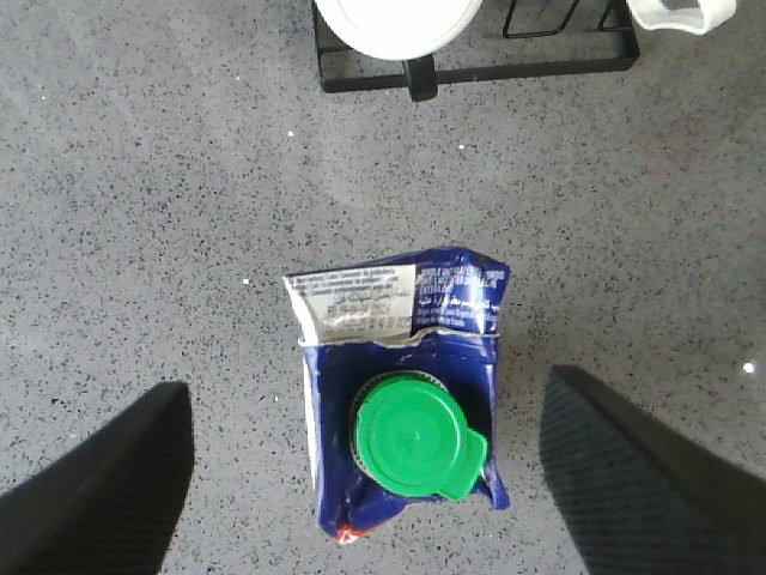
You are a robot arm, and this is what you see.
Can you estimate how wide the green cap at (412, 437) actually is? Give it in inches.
1.5 in.
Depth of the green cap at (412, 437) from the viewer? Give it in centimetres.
16.9 cm.
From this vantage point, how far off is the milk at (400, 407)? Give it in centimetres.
17.1 cm.
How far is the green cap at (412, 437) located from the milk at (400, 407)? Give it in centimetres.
0.9 cm.
